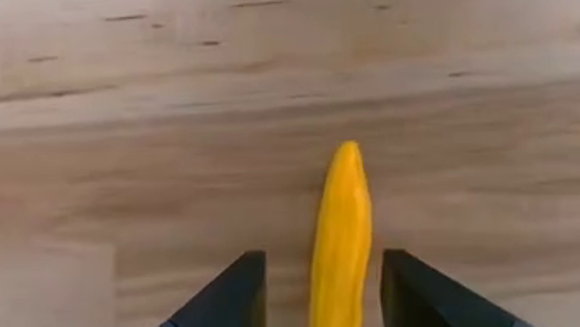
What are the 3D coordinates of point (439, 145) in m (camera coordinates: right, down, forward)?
(0.046, -0.005, 0.169)

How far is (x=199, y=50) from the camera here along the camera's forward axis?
0.181 m

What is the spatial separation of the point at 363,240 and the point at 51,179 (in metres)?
0.096

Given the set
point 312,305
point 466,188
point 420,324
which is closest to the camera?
point 420,324

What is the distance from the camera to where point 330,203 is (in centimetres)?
15.4

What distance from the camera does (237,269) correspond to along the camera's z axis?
0.094 m

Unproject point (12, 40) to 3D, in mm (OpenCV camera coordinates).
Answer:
(-93, -41, 183)

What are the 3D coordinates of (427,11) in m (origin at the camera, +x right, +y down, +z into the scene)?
(0.045, -0.050, 0.184)

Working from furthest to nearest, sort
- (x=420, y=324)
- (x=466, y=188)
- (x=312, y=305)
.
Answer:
(x=466, y=188) > (x=312, y=305) > (x=420, y=324)

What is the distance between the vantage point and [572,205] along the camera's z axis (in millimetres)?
163

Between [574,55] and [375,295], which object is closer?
[375,295]

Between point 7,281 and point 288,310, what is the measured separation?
0.082 metres

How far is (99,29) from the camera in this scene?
18.3 centimetres

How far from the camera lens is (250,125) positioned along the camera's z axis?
6.78 inches

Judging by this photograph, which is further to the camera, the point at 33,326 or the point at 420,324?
the point at 33,326

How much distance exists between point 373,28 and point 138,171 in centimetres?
8.8

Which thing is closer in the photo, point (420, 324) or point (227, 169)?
point (420, 324)

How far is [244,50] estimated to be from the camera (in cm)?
18.1

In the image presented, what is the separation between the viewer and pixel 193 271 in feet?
0.517

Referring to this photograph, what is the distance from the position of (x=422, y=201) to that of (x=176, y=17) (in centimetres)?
10.0

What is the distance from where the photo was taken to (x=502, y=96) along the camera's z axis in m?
0.174

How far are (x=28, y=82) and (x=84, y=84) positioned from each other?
0.061ft

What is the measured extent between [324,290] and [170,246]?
0.048 meters
